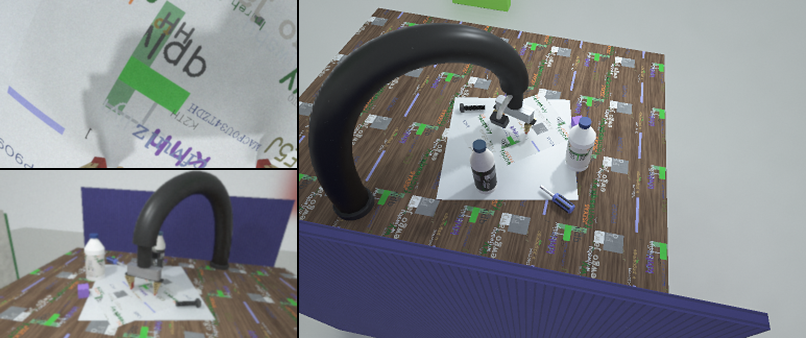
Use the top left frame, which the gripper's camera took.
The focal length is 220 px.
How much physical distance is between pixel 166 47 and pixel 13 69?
0.295 ft

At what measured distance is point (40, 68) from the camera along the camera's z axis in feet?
0.36

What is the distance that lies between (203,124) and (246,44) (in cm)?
4.5

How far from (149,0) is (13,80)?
0.09m

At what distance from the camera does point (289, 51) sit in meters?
0.09

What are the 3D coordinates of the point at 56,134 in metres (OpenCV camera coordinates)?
(-0.055, 0.030, 0.120)

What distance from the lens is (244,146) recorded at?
10.8cm

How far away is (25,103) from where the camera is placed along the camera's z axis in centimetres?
11.8

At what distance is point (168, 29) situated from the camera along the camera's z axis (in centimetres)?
9.6

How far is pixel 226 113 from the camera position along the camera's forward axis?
0.10m

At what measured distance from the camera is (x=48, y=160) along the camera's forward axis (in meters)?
0.13

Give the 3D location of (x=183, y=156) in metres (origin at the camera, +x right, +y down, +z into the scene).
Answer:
(0.018, 0.040, 0.114)

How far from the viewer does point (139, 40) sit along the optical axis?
99 mm

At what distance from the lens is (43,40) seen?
0.11 metres

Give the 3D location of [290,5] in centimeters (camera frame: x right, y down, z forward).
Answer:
(6.8, -3.8, 8.5)
